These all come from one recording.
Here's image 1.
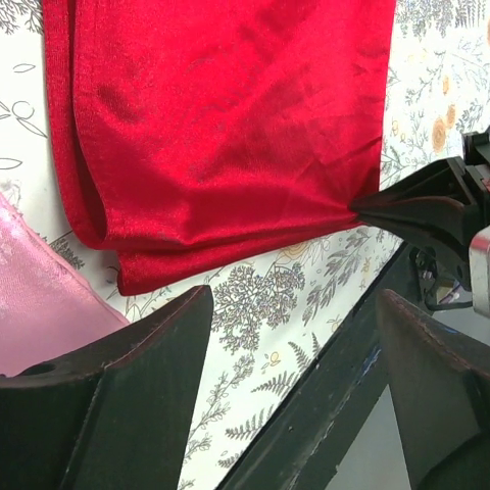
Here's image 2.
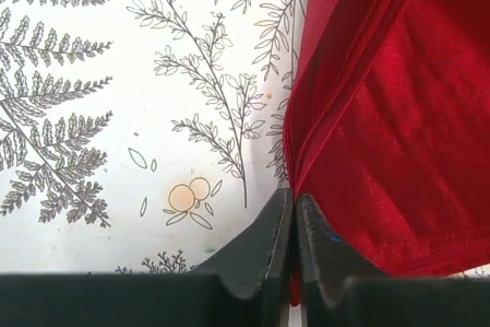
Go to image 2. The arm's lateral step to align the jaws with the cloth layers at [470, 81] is 86 mm to the right.
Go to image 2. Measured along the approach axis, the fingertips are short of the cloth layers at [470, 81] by 78 mm.
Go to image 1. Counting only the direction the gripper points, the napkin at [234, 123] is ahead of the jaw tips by 109 mm.
